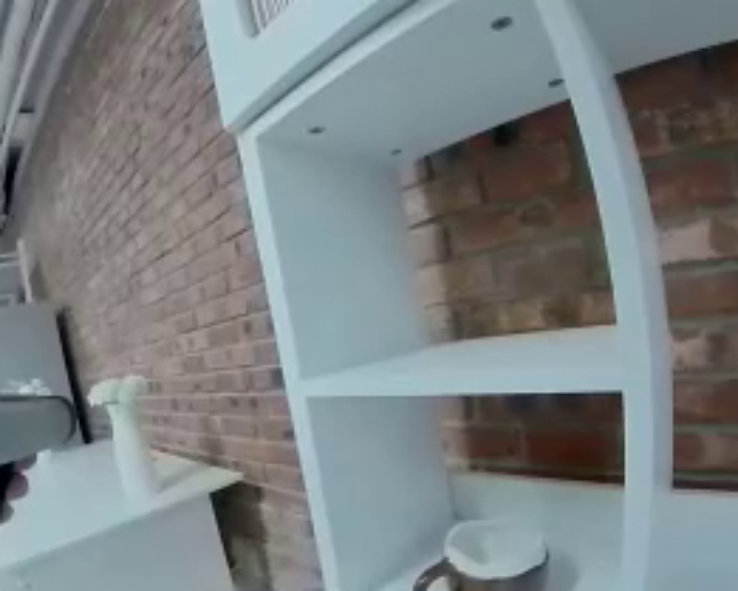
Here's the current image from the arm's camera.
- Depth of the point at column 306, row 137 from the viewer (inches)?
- Approx. 16.3 inches
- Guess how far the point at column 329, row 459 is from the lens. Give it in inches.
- Approx. 15.2 inches
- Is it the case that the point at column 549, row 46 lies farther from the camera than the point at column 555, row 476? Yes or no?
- No
